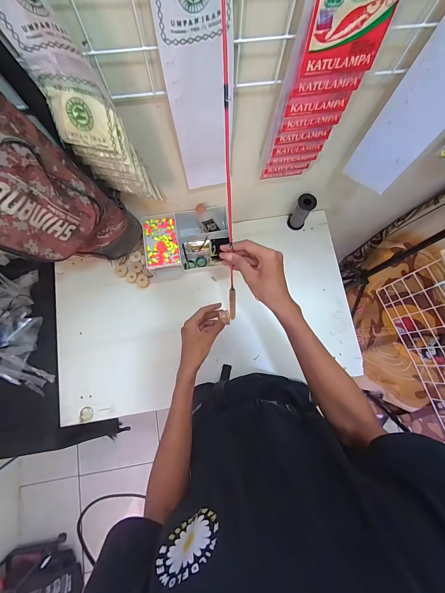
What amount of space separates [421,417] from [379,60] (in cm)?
114.0

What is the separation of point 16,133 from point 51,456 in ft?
4.813

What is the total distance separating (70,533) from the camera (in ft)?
3.984

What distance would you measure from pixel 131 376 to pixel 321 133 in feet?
2.313

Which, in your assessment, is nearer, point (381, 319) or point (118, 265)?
point (118, 265)

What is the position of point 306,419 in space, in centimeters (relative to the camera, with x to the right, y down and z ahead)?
(12.9, 19.1, 41.2)

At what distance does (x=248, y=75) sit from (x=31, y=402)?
2.787 feet

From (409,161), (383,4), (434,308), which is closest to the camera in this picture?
(383,4)

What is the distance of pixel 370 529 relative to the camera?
0.211m

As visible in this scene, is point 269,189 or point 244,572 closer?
point 244,572

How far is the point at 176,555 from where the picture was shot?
247 mm

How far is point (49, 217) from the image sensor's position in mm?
417

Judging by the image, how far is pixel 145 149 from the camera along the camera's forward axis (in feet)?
1.573

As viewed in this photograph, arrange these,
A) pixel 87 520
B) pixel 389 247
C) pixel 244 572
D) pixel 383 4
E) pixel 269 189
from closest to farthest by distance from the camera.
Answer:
pixel 244 572
pixel 383 4
pixel 269 189
pixel 389 247
pixel 87 520

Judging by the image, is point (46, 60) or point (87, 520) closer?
point (46, 60)

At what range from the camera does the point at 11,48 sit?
0.300 m

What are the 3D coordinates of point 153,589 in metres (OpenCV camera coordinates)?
(-0.057, 0.243, 0.221)

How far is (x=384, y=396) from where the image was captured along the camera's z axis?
48.95 inches

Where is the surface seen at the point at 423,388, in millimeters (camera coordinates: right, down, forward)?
(725, 331, 962)

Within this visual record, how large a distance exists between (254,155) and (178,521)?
0.609 m

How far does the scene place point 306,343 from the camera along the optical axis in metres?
0.420

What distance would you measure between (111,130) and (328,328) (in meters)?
0.676

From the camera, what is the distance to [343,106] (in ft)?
1.367
